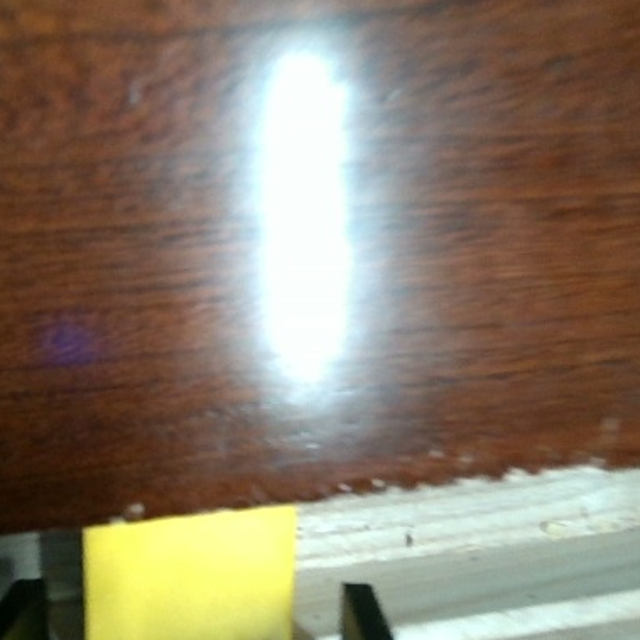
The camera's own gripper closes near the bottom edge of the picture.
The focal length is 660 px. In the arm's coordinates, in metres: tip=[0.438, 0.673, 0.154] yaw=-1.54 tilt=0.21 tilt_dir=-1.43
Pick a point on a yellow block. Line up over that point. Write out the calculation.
Yellow block: pixel (183, 591)
Where the gripper would land: (199, 612)
Gap right in the image ≈ -0.005 m
Gap up in the image ≈ 0.010 m
Image right, in the arm's axes = (cos(yaw), sin(yaw)) = (cos(-1.54), sin(-1.54)) = (0.031, -1.000)
Image up, in the arm's axes = (-sin(yaw), cos(yaw)) = (1.000, 0.031)
Move = gap right × image right + gap up × image up = -0.005 × (0.031, -1.000) + 0.010 × (1.000, 0.031) = (0.010, 0.005) m
Target = tip + move = (0.438, 0.673) + (0.010, 0.005) = (0.448, 0.678) m
Length of the move = √(0.010² + 0.005²) = 0.011 m
Lined up before the move (within 0.02 m)? 0.011 < 0.02, so yes
